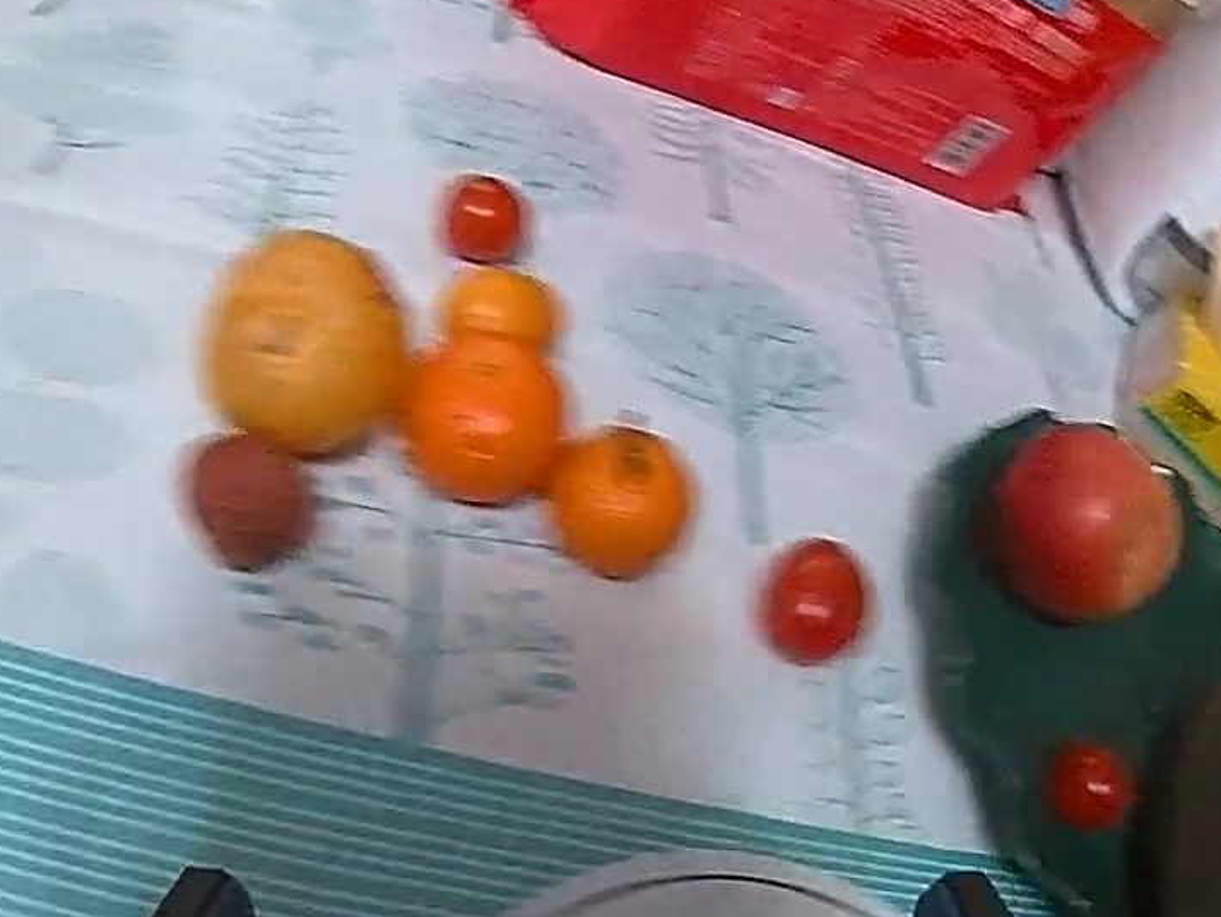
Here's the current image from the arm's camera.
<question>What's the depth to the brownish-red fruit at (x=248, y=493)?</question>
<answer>228 mm</answer>
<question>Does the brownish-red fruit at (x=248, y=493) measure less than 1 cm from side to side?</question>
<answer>no</answer>
